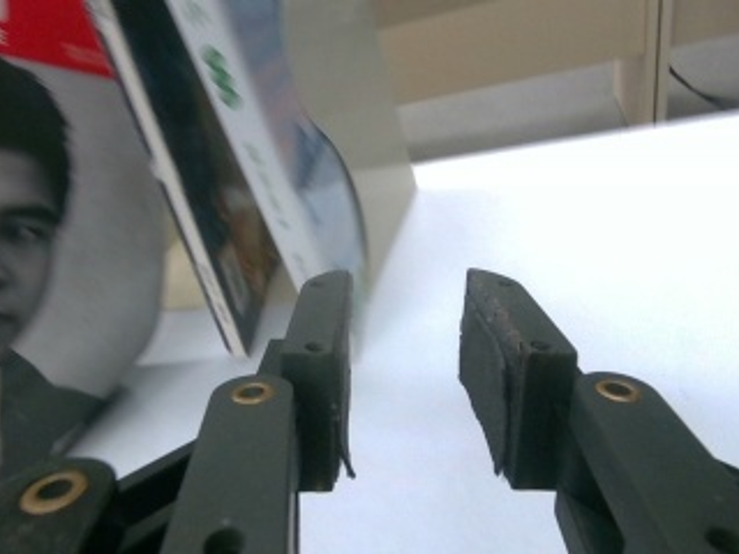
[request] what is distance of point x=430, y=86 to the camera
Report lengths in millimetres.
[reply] 1530 millimeters.
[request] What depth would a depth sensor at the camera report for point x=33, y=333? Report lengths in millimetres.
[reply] 222 millimeters.
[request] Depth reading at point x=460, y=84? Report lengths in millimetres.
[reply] 1510 millimeters.
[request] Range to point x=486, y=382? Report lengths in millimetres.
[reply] 88 millimeters.
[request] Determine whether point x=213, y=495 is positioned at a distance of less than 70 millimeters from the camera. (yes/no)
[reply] Yes.
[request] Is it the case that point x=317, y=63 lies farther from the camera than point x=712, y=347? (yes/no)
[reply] Yes.
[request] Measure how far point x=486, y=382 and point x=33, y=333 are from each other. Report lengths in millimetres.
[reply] 218 millimeters.
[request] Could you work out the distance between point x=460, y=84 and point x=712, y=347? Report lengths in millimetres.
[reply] 1435 millimeters.
